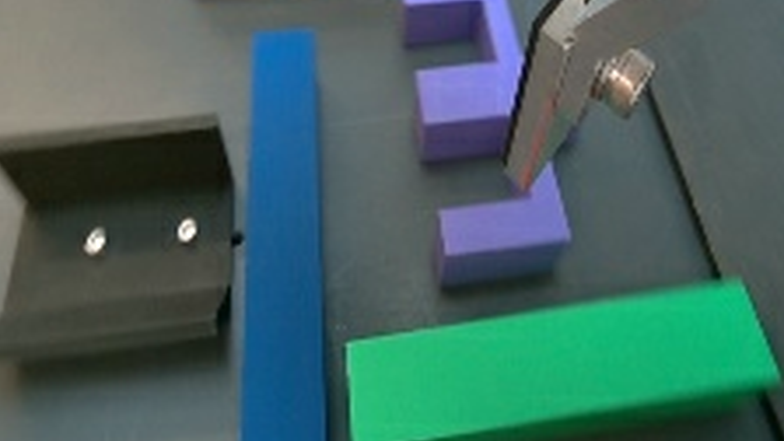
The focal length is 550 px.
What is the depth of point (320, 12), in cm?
39.5
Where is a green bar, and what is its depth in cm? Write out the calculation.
Location: (617, 362)
Opposite edges: (350, 408), (760, 335)
Size in pixels = sqrt((760 - 350)^2 + (408 - 335)^2) = 416 px
Real size: about 19.7 cm
Distance = focal length * real size / size in pixels = 550 * 19.7 / 416 = 26.0 cm
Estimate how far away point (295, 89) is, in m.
0.317
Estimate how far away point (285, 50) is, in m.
0.329
